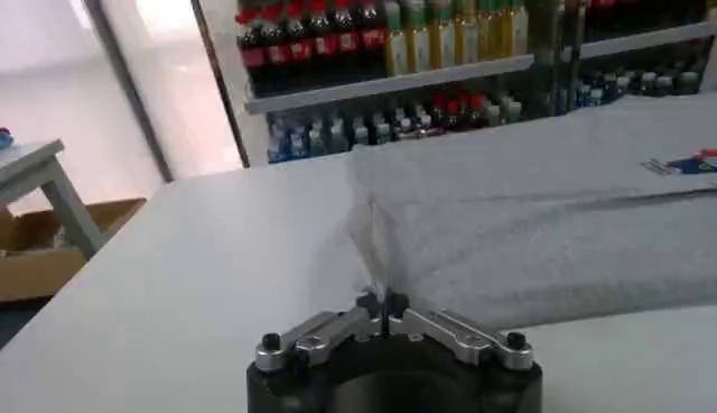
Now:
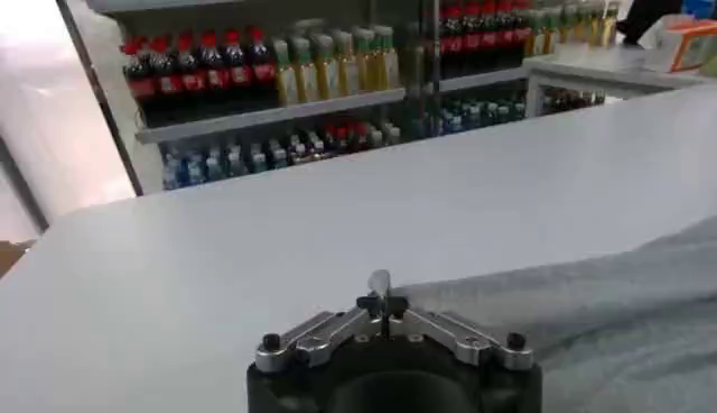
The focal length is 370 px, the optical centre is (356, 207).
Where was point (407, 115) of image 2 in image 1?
[532, 87]
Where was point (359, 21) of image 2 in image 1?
out of view
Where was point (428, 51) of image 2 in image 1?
[569, 8]
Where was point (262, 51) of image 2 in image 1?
[372, 14]
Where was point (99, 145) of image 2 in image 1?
[216, 114]
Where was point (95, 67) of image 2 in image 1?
[213, 40]
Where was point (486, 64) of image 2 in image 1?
[648, 21]
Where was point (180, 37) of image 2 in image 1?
[291, 4]
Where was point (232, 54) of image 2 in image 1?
[341, 19]
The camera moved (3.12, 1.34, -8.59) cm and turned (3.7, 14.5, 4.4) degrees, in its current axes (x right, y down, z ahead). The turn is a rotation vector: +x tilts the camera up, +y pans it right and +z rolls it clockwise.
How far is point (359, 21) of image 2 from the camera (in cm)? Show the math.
In image 1: out of view, so can't triangulate
Depth ≈ 150.4 cm
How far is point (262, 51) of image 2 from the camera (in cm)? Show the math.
In image 1: (372, 14)
Lens distortion: small
With the camera's turn undone = (372, 14) rotated by (-3.7, -14.5, -4.4) degrees = (264, 42)
Parallax in y = 42 − 51 = -9 px, too small to triangulate
Depth ≈ 114.1 cm
